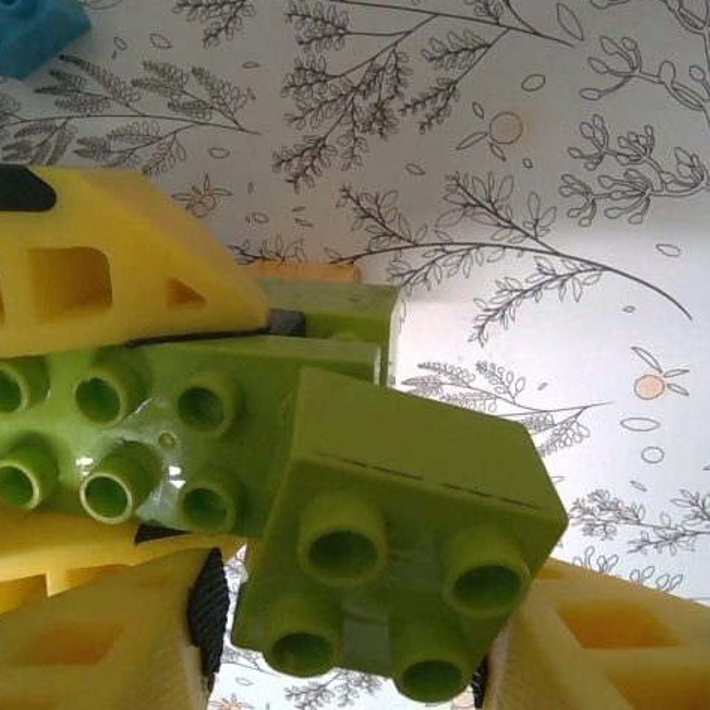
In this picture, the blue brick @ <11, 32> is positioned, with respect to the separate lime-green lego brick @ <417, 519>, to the left.
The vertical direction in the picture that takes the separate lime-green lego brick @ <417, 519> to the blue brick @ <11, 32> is up.
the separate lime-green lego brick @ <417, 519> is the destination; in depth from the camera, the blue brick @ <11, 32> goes closer
